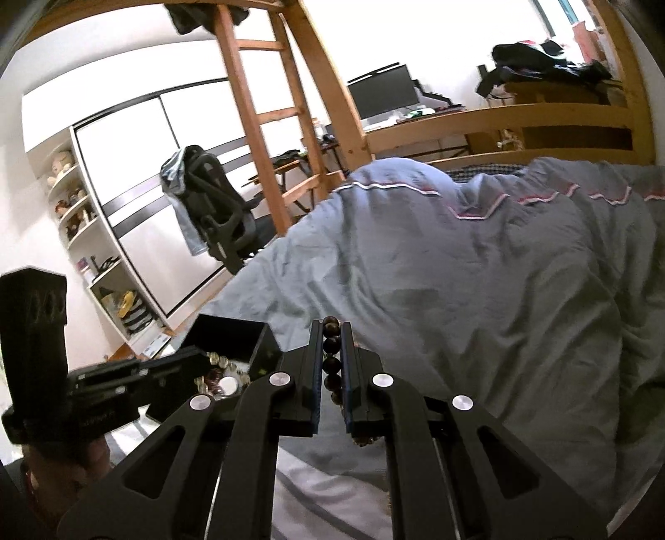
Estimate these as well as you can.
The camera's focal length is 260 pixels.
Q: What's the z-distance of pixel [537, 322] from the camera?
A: 0.175 m
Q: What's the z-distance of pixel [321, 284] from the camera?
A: 0.385 m
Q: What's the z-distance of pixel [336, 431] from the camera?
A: 0.213 m
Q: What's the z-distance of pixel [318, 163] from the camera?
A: 0.883 m
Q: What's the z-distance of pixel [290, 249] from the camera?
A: 0.474 m
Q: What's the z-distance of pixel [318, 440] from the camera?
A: 0.210 m
